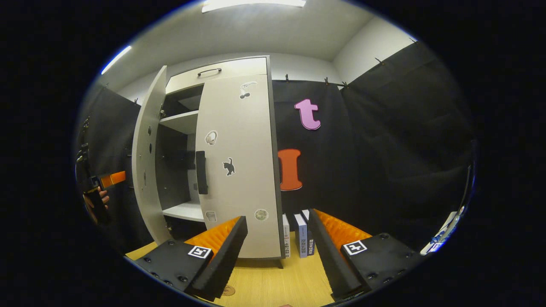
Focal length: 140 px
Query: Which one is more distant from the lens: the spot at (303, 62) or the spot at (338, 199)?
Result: The spot at (303, 62)
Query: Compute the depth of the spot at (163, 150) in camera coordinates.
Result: 19.5 inches
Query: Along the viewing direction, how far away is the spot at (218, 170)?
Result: 15.5 inches
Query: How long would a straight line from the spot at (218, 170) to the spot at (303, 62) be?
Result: 71.2 inches
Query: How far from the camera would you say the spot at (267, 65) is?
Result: 18.2 inches
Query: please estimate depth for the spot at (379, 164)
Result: 28.9 inches
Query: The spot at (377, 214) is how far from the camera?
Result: 27.1 inches
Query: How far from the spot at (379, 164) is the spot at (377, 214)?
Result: 16.3 inches
